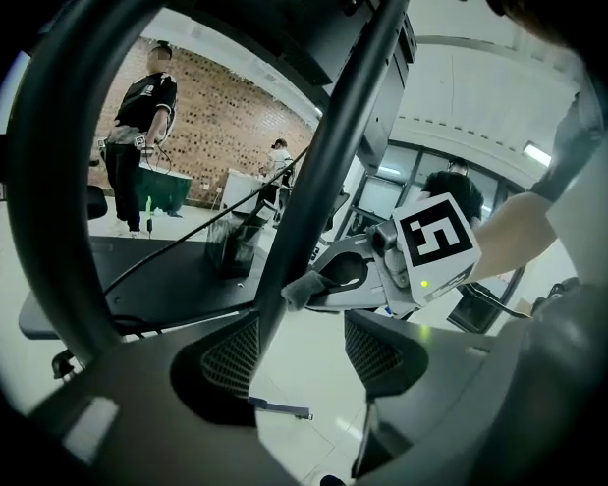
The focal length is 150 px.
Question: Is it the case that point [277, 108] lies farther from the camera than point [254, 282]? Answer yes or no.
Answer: Yes

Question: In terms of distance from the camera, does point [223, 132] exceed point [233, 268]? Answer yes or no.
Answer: Yes

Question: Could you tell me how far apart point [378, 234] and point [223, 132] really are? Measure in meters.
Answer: 2.982

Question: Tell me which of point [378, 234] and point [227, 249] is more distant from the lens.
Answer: point [227, 249]

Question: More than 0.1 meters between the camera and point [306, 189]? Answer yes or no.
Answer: Yes

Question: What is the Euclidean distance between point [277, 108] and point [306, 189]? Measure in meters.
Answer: 3.429

